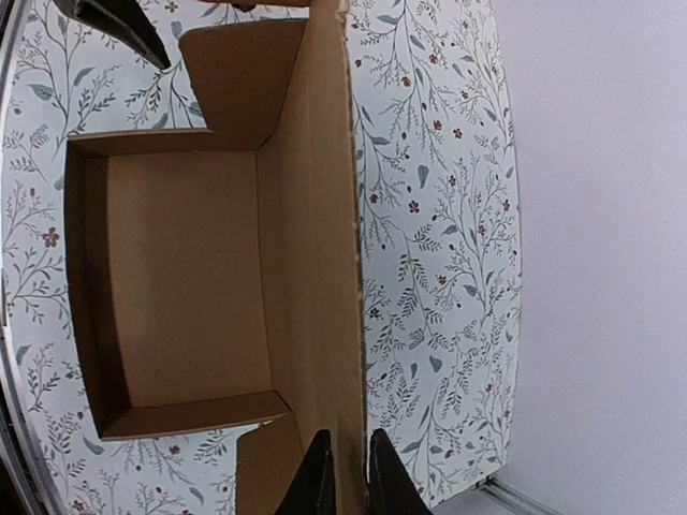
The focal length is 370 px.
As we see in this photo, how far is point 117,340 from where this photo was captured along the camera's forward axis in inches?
11.67

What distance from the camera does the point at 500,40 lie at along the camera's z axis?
1.790 feet

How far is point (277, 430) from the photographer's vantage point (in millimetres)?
287

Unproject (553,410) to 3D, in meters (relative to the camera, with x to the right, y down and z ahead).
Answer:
(0.348, 0.259, 0.507)

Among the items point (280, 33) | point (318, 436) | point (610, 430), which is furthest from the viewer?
point (610, 430)

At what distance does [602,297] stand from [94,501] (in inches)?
27.68

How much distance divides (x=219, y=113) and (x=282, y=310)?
0.501ft

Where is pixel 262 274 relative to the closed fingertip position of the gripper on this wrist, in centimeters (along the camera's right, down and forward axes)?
(-8.1, -3.5, 25.5)

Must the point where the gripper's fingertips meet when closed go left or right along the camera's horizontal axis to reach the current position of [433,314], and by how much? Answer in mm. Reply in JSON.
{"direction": "right", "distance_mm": 117}

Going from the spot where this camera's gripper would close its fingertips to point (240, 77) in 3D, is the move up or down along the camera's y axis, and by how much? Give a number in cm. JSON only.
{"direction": "up", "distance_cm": 14.6}

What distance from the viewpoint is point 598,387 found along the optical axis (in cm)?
43.6

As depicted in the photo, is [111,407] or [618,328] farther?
[618,328]

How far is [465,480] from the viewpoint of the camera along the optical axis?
1.762ft

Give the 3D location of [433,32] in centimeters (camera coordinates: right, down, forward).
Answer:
(13.3, -33.8, 47.4)

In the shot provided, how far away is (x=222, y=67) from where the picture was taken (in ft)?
0.515

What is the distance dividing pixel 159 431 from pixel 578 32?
73.2cm

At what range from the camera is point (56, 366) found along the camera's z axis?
270 mm

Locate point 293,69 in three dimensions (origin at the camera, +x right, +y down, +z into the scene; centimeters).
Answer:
(-2.5, -9.0, 16.1)

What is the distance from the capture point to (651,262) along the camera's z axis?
368 mm

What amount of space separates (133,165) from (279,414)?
26.9 centimetres

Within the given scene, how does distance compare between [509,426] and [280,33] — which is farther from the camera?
[509,426]

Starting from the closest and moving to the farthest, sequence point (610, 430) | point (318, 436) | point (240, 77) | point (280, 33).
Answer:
point (318, 436)
point (280, 33)
point (240, 77)
point (610, 430)

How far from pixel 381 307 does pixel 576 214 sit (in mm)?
327

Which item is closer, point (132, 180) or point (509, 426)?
point (132, 180)

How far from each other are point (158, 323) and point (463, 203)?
16.37 inches

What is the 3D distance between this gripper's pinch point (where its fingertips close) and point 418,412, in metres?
0.428

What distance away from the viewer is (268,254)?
31.5 centimetres
